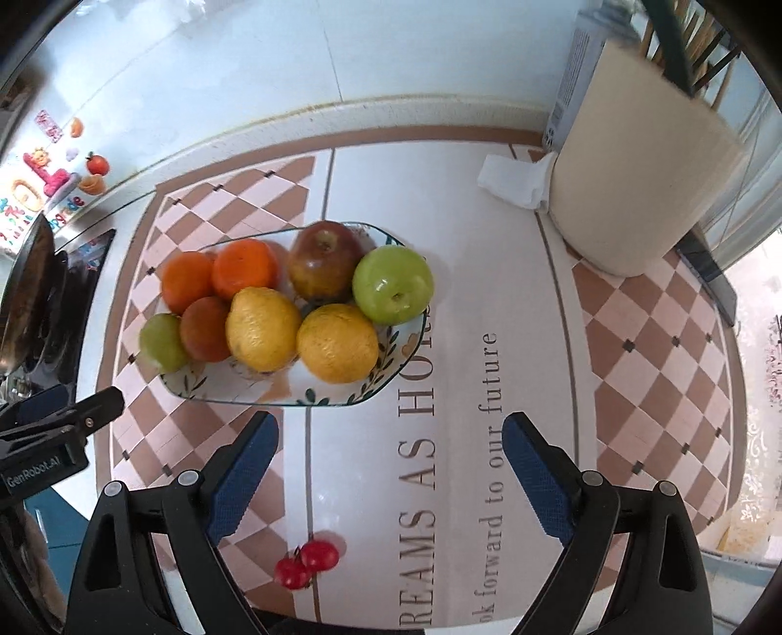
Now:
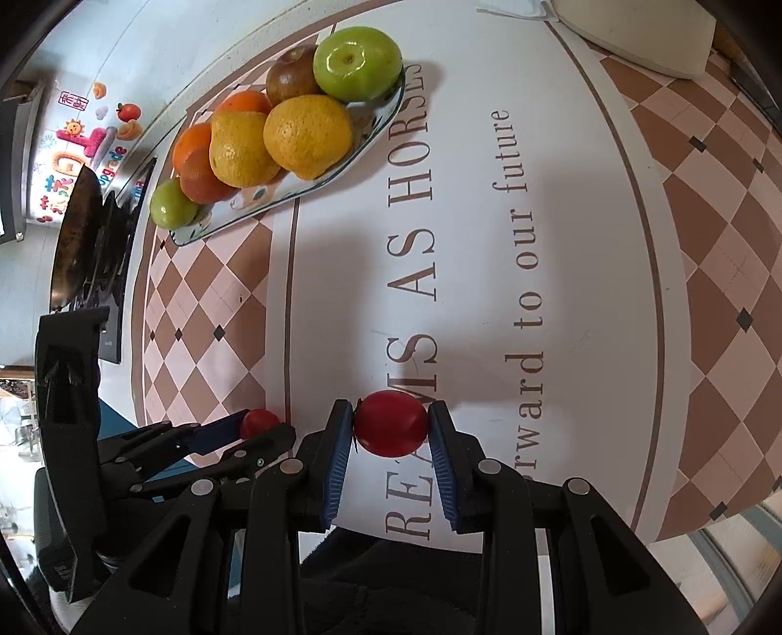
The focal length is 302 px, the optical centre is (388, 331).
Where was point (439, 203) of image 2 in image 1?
[439, 420]
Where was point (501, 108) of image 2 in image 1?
[491, 331]
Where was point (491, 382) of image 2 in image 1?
[470, 534]
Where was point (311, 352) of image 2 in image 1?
[334, 519]
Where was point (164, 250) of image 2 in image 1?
[135, 368]
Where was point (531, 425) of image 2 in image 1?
[494, 554]
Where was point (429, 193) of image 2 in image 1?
[431, 410]
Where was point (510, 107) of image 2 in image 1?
[497, 330]
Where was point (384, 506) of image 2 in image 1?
[398, 610]
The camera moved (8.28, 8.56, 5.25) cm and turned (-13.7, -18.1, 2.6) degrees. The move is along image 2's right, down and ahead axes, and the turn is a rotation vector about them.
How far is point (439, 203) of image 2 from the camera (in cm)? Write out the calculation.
Same point in image 1: (439, 420)
Lens distortion: too large to triangulate
Estimated depth ≈ 16.0 cm
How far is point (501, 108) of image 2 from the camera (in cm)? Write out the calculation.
Same point in image 1: (491, 331)
Lens distortion: too large to triangulate
Estimated depth ≈ 14.6 cm
